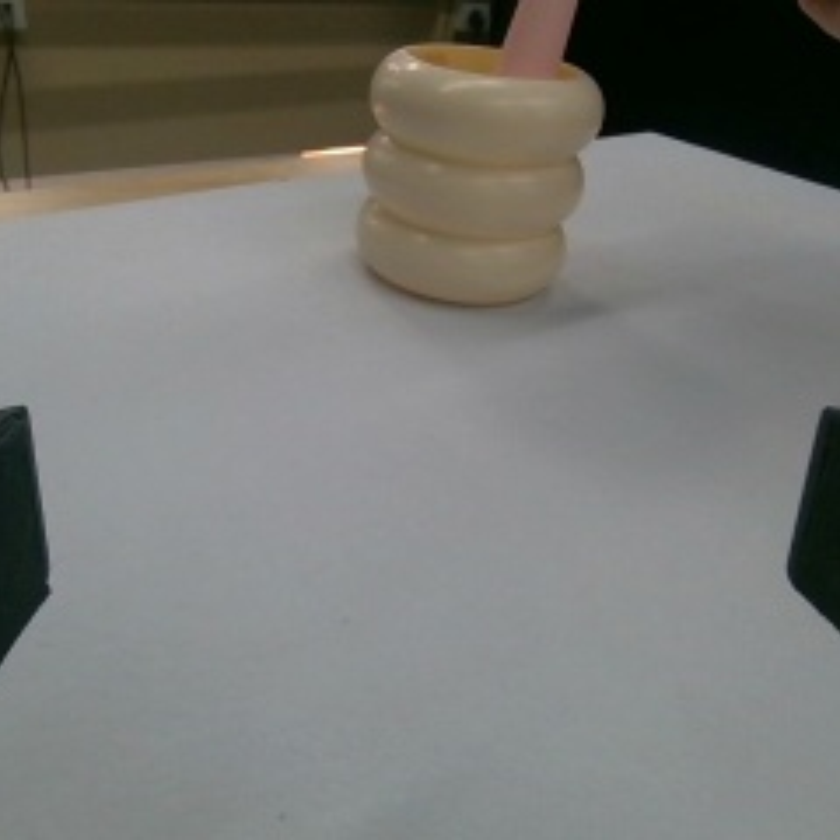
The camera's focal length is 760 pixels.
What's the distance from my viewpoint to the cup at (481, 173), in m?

0.320 metres

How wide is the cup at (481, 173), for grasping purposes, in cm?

10.0 centimetres

